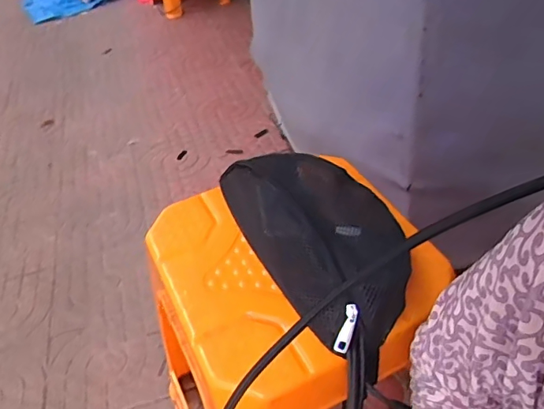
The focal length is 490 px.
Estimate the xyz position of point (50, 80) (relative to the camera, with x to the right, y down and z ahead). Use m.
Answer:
(-0.881, -0.490, 1.939)

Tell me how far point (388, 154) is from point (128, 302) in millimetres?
677

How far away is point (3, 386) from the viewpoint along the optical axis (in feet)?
3.161

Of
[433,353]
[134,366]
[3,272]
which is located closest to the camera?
[433,353]

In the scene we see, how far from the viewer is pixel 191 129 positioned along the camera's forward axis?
5.540 ft

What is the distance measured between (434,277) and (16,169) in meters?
1.507

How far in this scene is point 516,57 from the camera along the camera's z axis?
2.488 ft

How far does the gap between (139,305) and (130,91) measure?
45.48 inches

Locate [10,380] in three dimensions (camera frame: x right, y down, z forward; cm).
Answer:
(-52.0, 35.1, 97.2)

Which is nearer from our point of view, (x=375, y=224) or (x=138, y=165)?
(x=375, y=224)

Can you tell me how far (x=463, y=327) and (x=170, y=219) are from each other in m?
0.374

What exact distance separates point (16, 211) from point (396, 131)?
1.164m

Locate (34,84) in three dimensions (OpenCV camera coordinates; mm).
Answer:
(-936, -470, 1923)

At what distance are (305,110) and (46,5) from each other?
2073 mm

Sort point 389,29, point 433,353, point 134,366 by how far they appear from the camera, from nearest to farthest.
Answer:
point 433,353 < point 389,29 < point 134,366

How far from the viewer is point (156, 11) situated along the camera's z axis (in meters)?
2.447

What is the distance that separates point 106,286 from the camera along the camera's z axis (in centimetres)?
116.2

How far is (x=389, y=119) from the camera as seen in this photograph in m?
0.799

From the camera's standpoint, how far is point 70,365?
3.261 ft

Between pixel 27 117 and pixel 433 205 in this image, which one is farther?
pixel 27 117

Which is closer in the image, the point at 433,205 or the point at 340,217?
the point at 340,217

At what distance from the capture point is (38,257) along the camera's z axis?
4.244 ft

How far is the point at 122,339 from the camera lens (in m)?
1.046
